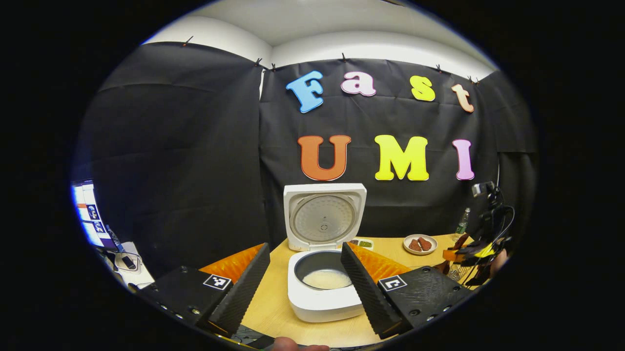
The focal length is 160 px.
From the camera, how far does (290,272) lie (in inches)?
13.10

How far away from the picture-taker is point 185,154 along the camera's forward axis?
54.5 cm

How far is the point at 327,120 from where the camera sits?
0.864m

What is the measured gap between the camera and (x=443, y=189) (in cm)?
69.7

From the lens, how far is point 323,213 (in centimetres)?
42.0

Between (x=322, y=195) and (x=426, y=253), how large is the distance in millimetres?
594

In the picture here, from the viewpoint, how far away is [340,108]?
84.0 cm

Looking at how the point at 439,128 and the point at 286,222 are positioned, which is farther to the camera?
the point at 439,128

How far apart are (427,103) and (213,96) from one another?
1.240 metres

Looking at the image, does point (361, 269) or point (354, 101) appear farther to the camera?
point (354, 101)

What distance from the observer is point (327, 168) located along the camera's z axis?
0.891 m

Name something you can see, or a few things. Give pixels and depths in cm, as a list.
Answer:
- cooker (322, 283): 37.3 cm

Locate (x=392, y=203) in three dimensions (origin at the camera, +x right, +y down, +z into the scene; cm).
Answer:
(45.5, 16.4, 79.4)

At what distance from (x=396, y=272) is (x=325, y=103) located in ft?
3.209

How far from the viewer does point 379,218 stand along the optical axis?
0.813m

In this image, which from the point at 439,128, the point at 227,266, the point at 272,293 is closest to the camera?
the point at 227,266

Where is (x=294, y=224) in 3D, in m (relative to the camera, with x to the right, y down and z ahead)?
(-0.051, 0.152, 0.419)

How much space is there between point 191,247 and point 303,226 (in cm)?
66.2
